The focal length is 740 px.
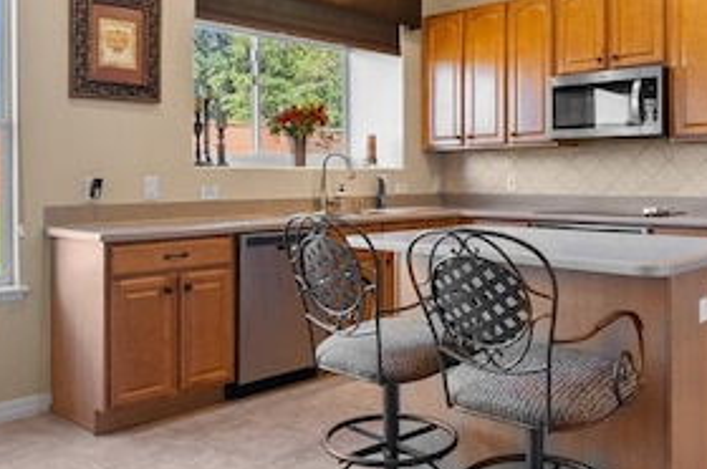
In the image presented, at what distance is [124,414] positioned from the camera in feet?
11.8

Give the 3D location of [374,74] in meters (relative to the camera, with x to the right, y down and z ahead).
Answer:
(0.17, -1.27, 5.76)

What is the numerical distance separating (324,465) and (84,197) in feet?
6.11

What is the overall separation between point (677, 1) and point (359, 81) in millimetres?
2405

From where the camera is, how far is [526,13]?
512 cm

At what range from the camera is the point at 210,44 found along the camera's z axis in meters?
4.60

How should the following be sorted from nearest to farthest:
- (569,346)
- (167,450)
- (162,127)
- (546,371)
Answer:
(546,371)
(569,346)
(167,450)
(162,127)

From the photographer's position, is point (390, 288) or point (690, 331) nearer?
point (690, 331)

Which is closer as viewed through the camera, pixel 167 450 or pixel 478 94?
pixel 167 450

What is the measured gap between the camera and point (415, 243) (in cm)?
261

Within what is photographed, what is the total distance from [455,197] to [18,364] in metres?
3.49

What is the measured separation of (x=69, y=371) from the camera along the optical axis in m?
3.69

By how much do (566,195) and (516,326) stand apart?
136 inches

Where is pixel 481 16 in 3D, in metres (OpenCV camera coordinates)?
(0.95, -1.63, 5.38)

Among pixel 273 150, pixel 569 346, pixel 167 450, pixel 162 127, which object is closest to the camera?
pixel 569 346

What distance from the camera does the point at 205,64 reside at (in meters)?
4.58

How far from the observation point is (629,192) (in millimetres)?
4968

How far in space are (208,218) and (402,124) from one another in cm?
193

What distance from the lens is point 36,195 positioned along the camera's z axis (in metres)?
3.72

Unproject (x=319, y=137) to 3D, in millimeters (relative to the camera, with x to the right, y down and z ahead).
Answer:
(-244, -726, 5417)

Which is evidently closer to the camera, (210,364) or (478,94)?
(210,364)

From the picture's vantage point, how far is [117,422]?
3.58 metres

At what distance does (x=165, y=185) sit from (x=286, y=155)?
3.53ft
